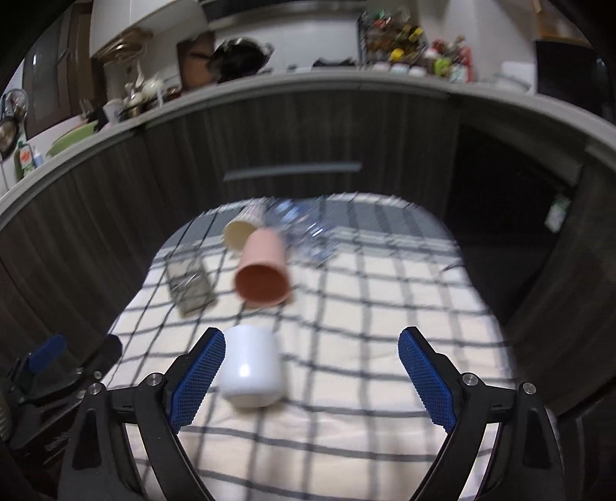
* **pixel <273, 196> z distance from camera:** 1000 mm.
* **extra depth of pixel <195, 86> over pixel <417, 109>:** 339 mm.
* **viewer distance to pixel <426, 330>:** 262 mm.
